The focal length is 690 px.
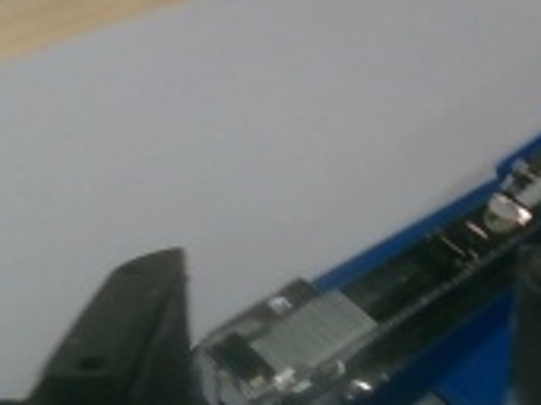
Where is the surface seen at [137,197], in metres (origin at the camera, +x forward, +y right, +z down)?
(0.216, -0.041, -0.001)

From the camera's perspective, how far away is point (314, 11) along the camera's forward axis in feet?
1.028

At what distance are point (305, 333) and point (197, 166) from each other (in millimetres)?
108

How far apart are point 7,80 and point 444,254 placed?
0.188 m

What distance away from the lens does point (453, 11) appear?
31.4cm

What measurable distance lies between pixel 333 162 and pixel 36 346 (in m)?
0.111

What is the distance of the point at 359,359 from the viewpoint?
0.440ft

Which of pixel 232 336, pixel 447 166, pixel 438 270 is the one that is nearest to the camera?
pixel 232 336

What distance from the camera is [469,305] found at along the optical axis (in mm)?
152

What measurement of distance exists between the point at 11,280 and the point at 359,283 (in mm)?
101

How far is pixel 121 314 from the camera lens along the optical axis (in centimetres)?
8.5

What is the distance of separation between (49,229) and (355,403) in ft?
0.375

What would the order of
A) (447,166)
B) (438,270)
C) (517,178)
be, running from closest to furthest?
(438,270) < (517,178) < (447,166)

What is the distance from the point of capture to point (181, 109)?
0.253 meters

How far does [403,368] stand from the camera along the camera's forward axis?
0.140 metres

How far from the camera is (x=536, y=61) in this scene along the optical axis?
28.1cm

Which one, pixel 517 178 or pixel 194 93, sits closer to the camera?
pixel 517 178

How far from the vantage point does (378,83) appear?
268 millimetres

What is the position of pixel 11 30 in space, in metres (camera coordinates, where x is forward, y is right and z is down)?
(0.347, -0.127, -0.084)

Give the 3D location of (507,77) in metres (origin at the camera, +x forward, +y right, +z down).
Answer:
(0.272, 0.093, -0.049)

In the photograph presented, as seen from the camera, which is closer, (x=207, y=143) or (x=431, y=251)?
(x=431, y=251)

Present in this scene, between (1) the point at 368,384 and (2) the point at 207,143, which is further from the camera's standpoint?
(2) the point at 207,143

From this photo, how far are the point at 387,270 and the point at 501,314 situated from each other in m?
0.035
